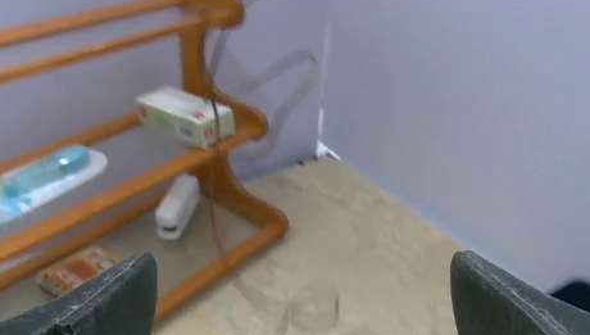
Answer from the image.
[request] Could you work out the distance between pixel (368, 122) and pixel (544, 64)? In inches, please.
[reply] 12.4 in.
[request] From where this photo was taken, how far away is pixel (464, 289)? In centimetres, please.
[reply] 13.3 cm.
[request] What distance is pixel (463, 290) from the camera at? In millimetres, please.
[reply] 135 mm.
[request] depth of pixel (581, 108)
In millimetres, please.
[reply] 599 mm.
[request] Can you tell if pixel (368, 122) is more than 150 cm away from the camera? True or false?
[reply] False.
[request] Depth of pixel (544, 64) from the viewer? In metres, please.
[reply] 0.622 m.
